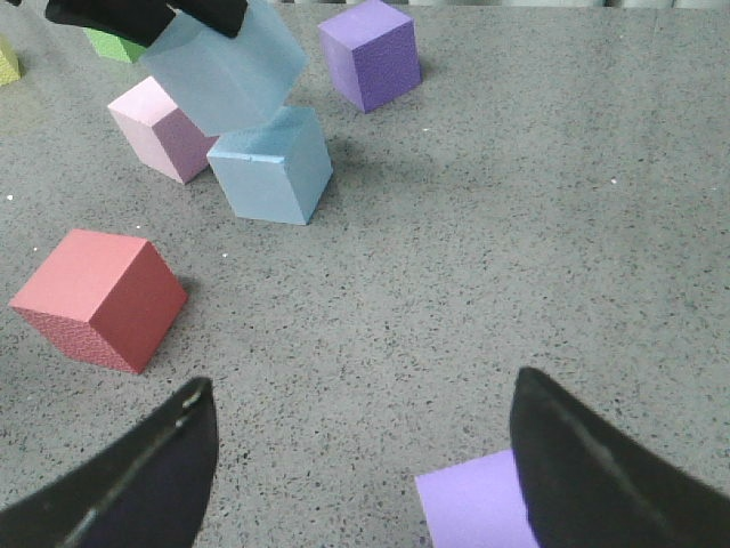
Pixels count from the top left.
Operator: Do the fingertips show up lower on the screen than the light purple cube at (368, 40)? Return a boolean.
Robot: true
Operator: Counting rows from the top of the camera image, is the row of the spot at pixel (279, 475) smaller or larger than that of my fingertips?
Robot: larger
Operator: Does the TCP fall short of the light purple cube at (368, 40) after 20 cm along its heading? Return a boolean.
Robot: true
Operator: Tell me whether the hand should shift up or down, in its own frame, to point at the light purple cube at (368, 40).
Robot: up
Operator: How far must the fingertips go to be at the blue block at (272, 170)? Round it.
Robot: 28 cm
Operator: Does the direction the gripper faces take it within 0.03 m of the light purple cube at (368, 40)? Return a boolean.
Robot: false
